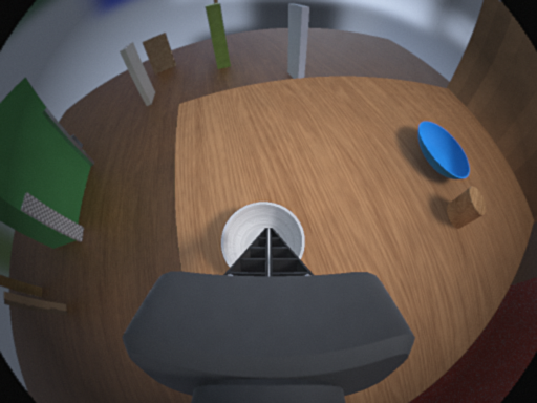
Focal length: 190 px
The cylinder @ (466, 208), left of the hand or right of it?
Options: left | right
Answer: right
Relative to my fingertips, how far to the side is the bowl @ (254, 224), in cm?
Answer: Left 1.9 cm.
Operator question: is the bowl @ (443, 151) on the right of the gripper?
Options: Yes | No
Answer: Yes
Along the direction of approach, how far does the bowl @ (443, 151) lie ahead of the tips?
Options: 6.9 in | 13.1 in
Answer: 6.9 in
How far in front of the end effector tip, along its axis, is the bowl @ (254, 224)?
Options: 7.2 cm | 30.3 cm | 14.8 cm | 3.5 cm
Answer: 7.2 cm
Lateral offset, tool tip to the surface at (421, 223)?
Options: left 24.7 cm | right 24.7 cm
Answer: right 24.7 cm
